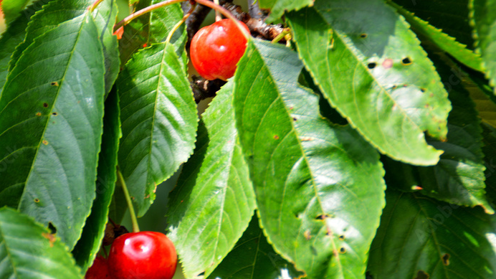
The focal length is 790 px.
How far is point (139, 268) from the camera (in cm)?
22.6
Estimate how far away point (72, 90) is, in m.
0.222
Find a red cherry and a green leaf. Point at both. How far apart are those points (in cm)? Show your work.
Red cherry: pixel (142, 261), depth ≈ 22.6 cm
Green leaf: pixel (310, 183), depth ≈ 20.8 cm
Difference across the image ≈ 4.9 cm
Depth difference = 22.6 - 20.8 = 1.8 cm
Distance = √(difference across the image² + depth difference²) = √(4.9² + 1.8²) = 5.2 cm
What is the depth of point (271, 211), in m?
0.203
